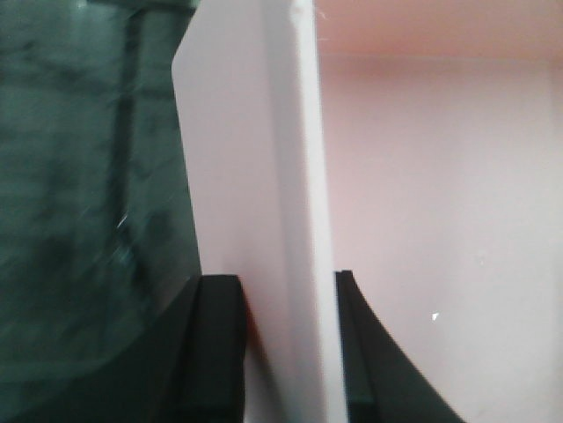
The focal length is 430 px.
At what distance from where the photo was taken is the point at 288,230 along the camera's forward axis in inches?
3.45

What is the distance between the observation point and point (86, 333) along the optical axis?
332 mm

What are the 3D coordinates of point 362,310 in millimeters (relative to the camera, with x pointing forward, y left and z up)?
(88, -18, -24)

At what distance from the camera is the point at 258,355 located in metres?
0.107

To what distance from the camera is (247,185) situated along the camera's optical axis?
0.363ft

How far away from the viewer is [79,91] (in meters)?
0.400

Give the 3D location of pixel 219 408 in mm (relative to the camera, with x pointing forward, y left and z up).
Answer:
(71, 8, -35)

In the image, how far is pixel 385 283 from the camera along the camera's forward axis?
215mm

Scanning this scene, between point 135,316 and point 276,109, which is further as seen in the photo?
point 135,316

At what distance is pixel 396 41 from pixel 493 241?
0.122 metres

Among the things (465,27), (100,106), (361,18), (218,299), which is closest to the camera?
(218,299)

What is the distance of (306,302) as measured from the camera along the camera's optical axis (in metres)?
0.080

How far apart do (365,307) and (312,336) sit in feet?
0.055

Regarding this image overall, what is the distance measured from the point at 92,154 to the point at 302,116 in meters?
0.329

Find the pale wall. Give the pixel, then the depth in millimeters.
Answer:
(264, 159), 100 millimeters

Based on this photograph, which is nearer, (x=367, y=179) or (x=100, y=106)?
(x=367, y=179)

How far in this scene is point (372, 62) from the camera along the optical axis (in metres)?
0.225

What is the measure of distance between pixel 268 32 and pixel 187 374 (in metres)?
0.067
